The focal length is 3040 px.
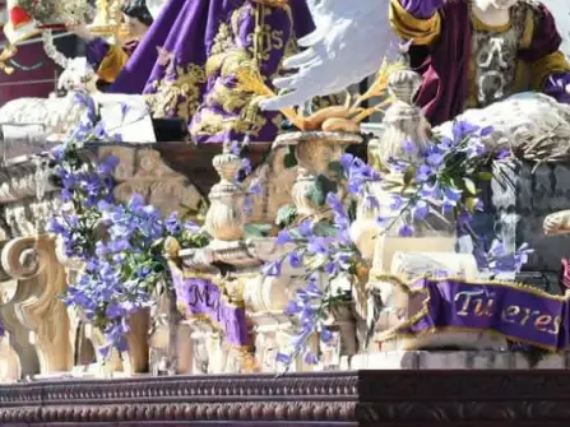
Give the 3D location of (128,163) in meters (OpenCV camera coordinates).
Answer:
(-0.73, -0.23, 14.21)

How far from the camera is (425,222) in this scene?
10482 millimetres

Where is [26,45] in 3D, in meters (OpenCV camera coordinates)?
(-2.18, -1.42, 25.59)

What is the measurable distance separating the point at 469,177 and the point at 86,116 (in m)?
4.20

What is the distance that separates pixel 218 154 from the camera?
13.8 metres

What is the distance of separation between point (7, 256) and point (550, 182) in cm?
504

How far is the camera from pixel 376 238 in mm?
10517

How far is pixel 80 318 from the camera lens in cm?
1475

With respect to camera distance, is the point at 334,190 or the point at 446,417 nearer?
the point at 446,417

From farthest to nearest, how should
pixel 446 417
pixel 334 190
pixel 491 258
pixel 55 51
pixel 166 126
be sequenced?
pixel 55 51, pixel 166 126, pixel 334 190, pixel 491 258, pixel 446 417

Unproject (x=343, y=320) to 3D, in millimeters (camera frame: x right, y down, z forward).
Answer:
(209, 382, 10845)

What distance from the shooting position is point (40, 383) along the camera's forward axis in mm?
12542

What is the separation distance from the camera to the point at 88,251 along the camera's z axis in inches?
559

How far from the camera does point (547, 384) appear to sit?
8.60m

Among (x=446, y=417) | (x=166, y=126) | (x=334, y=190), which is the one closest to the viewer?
(x=446, y=417)

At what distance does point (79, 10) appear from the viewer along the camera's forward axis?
1767 cm

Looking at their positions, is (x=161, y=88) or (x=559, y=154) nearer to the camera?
(x=559, y=154)

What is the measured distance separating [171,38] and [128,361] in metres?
2.22

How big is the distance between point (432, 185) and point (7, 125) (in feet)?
19.5

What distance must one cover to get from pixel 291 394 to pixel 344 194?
2.86 meters

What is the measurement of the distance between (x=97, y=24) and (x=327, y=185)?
450 centimetres

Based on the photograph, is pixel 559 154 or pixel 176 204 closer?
pixel 559 154

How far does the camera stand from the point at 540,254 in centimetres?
1088
